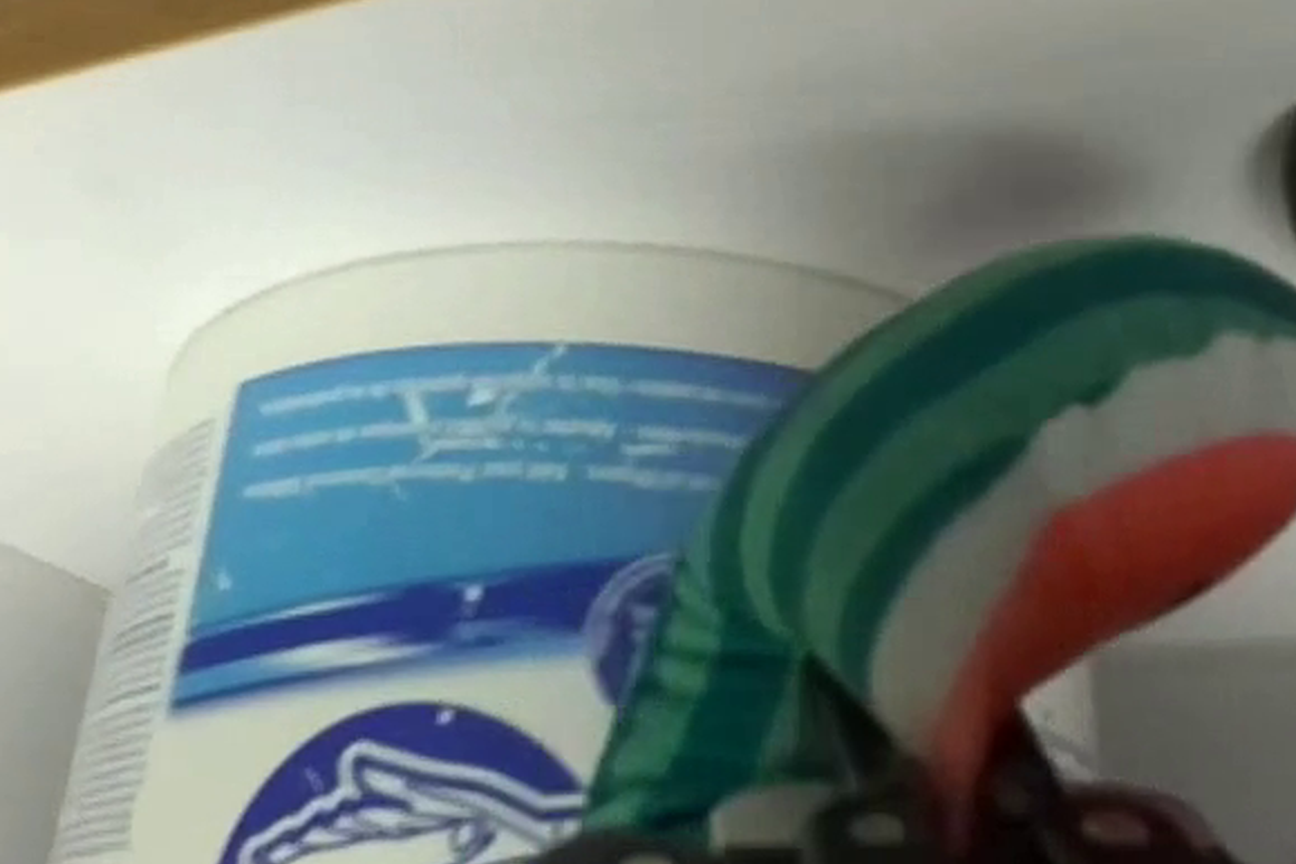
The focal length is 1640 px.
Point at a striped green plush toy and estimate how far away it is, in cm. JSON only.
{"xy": [1064, 439], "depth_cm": 14.2}
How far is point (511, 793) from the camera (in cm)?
20.2
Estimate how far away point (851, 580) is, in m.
0.149
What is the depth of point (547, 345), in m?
0.226
